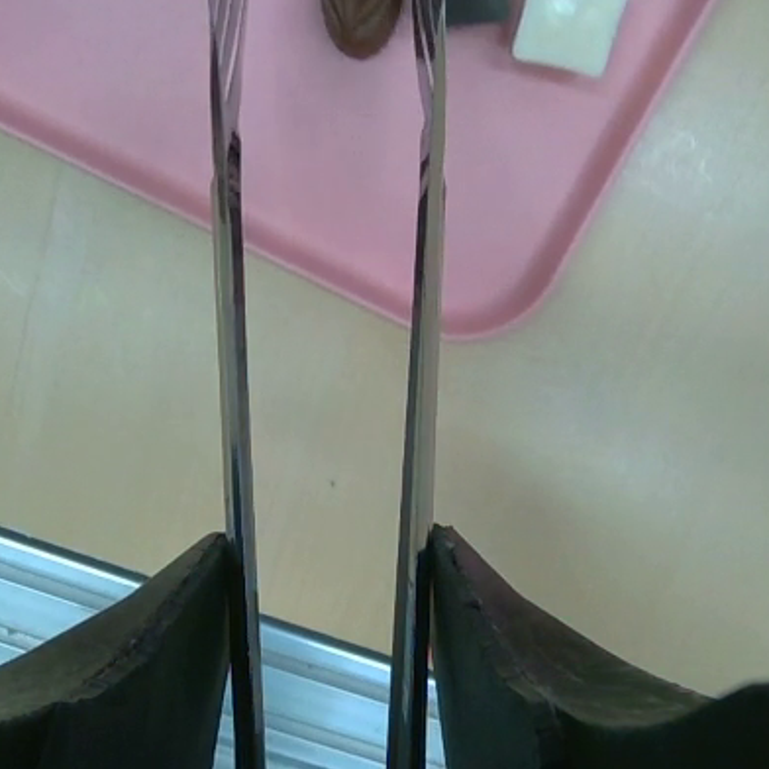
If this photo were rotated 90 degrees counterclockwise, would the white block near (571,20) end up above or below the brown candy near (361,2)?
above
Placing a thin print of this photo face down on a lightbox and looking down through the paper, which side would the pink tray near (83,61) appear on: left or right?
right
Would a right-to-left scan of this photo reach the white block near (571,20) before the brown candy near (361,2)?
yes
